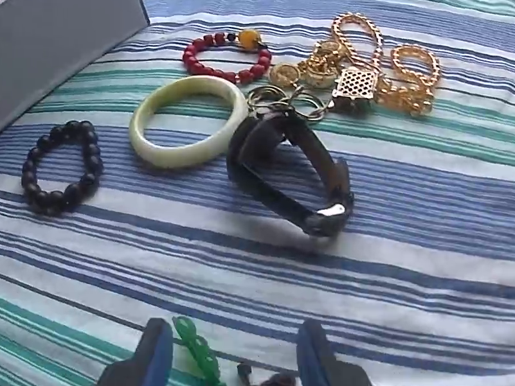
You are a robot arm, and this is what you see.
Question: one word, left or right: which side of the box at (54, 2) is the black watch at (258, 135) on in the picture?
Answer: Right.

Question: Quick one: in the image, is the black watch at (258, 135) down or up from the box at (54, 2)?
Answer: Down.

